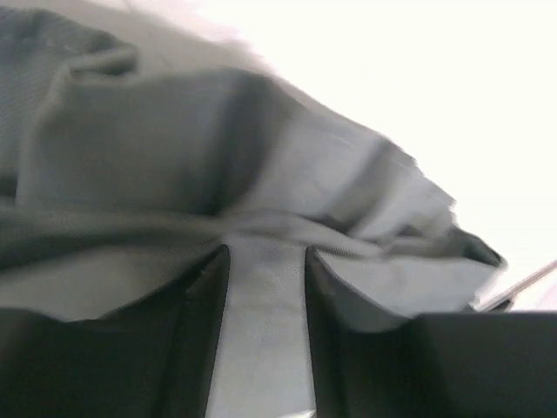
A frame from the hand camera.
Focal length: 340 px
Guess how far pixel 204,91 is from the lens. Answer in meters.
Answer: 0.12
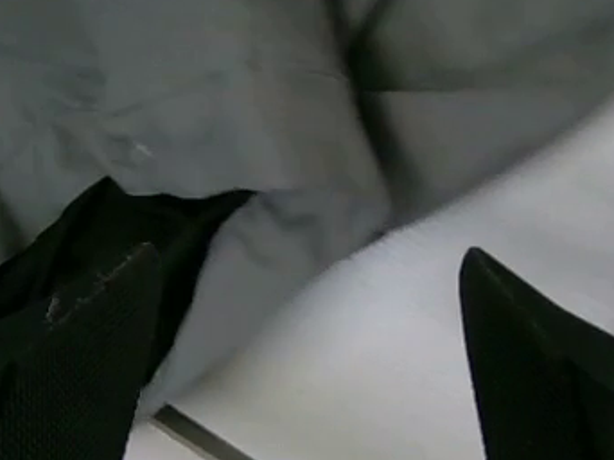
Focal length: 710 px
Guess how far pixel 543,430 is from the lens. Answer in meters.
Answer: 0.09
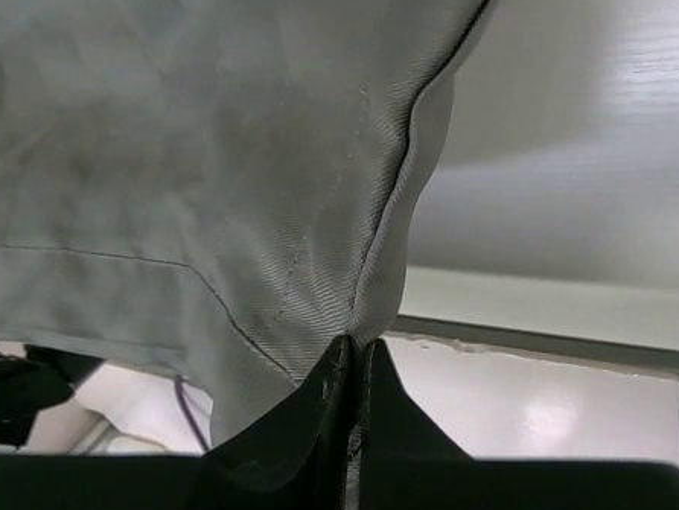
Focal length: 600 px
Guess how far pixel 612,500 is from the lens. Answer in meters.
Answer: 0.03
